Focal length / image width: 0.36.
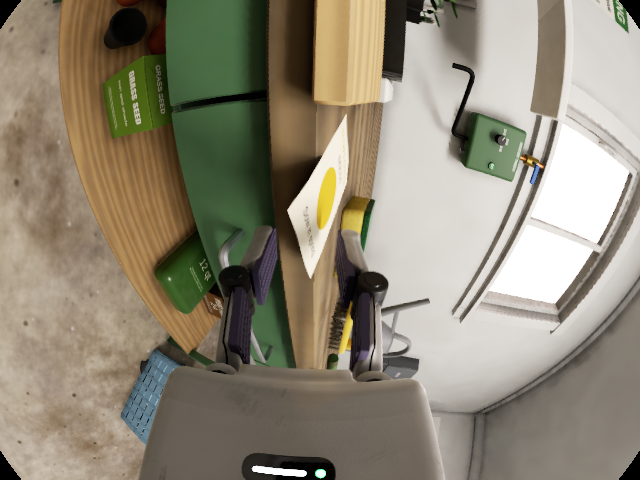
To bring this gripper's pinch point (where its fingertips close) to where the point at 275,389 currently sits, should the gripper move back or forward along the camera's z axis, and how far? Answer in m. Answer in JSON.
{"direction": "back", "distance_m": 0.089}

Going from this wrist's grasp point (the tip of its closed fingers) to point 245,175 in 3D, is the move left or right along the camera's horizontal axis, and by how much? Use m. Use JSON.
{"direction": "left", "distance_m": 0.058}

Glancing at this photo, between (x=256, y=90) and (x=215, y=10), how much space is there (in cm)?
9.0

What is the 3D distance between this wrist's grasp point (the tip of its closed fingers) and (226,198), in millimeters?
130

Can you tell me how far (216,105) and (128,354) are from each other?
122.7cm

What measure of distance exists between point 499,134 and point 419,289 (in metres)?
0.677

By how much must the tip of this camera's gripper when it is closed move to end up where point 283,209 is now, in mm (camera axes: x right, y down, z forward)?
(-19, -33, 37)

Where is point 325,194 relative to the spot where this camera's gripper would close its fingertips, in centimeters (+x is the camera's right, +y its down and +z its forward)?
(1.3, -4.3, 3.0)

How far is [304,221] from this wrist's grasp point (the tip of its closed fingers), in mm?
21

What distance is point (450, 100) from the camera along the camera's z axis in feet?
1.578

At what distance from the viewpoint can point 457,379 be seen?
126.8cm

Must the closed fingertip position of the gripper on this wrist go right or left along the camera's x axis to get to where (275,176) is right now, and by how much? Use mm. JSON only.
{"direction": "left", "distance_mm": 23}

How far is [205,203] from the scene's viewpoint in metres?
0.233

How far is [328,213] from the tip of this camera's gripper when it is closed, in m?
0.062

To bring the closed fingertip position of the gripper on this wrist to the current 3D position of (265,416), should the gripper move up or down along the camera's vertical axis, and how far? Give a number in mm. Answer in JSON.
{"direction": "down", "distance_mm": 29}

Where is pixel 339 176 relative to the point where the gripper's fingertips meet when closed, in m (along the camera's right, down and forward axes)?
(0.025, -0.065, 0.059)

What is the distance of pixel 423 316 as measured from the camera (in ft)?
3.238

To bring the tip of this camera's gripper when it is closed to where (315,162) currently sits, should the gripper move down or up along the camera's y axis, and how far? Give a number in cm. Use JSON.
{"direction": "up", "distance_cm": 6.0}

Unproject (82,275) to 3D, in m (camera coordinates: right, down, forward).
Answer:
(-0.891, 0.133, 0.529)

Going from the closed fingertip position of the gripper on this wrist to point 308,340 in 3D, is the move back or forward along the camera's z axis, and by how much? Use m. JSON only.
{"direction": "forward", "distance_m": 0.150}
